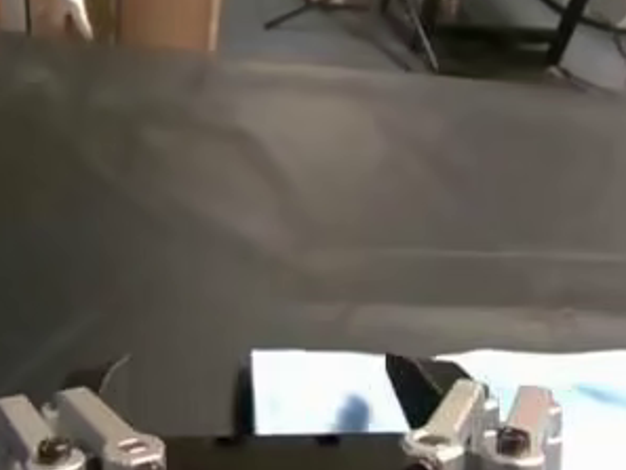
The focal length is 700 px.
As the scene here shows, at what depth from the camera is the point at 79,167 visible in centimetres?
30.5

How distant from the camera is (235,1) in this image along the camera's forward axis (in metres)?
2.38

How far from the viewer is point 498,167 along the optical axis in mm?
369

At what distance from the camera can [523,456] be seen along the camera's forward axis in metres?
0.17

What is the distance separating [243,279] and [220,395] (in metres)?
0.06

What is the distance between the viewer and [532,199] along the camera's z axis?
0.35m

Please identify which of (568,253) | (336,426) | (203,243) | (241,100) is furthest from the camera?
(241,100)

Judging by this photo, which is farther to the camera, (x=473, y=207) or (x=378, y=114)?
(x=378, y=114)

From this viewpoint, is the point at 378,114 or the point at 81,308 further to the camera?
the point at 378,114

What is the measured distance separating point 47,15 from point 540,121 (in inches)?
31.37

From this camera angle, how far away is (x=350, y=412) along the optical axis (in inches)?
10.05

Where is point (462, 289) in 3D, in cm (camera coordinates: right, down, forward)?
(6.1, 2.2, 29.6)

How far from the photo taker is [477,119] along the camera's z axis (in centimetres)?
40.2

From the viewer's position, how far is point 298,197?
0.32 m

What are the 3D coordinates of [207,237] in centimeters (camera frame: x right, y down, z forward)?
(-4.5, 0.1, 28.8)

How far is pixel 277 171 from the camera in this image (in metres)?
0.33

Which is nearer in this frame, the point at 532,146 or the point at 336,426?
the point at 336,426

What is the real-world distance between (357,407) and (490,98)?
23.9 cm

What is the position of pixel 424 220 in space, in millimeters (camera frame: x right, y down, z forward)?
(50, -7, 325)

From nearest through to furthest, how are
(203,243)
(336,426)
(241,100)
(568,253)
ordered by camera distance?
(336,426)
(203,243)
(568,253)
(241,100)

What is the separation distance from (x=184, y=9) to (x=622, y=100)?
1.12 m

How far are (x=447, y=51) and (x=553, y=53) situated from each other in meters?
0.35

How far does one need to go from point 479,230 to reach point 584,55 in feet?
7.92
